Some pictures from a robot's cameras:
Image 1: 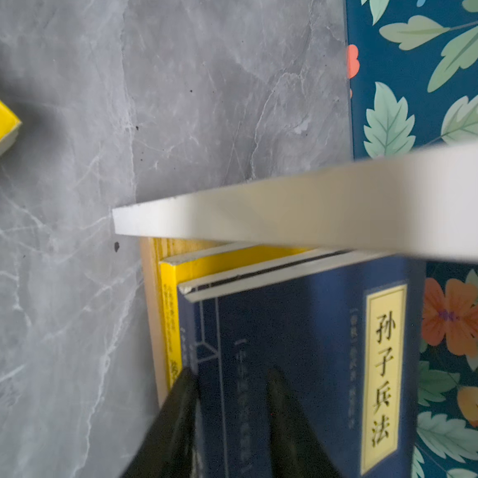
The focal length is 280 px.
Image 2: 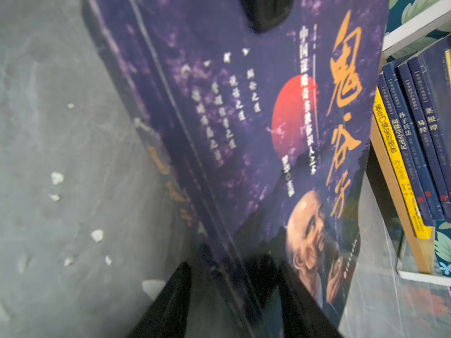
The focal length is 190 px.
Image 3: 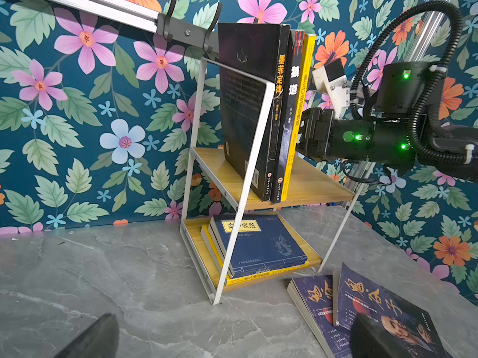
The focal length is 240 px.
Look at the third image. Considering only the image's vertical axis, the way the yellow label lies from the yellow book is down.
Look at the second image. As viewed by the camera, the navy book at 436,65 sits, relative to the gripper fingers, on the right.
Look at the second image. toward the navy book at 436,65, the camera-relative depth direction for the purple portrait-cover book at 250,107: farther
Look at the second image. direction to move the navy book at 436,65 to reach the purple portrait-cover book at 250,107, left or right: left
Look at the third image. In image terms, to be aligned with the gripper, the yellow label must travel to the left.
